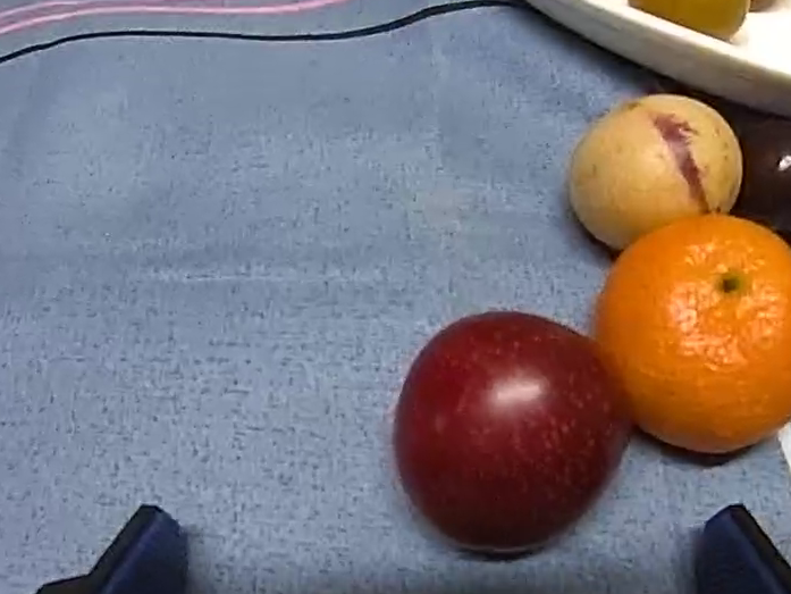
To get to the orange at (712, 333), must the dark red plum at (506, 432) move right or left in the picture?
right
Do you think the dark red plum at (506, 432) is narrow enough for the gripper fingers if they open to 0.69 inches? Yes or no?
no
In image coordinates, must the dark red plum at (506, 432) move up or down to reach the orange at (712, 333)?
up
